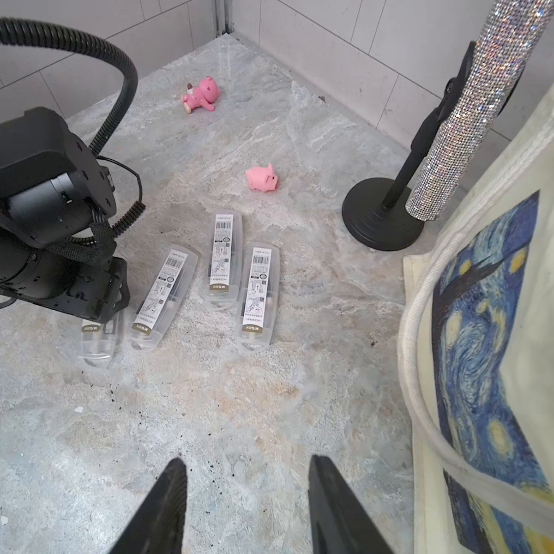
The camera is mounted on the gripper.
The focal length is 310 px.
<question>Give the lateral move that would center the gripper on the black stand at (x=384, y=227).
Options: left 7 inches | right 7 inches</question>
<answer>right 7 inches</answer>
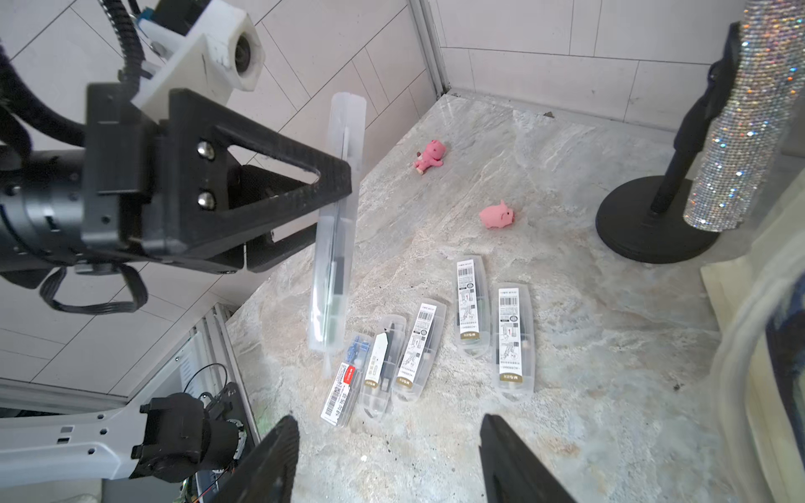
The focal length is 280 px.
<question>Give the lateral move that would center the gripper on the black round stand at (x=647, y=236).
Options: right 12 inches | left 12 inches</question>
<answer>right 12 inches</answer>
